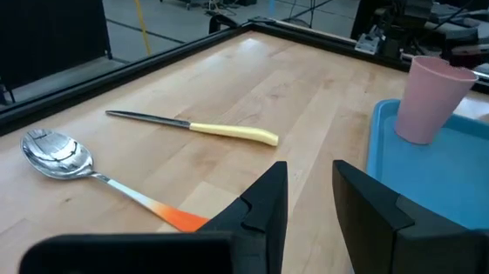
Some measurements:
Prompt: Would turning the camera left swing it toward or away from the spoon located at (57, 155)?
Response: Toward.

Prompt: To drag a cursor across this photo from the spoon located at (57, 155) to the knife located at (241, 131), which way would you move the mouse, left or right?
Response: Right.

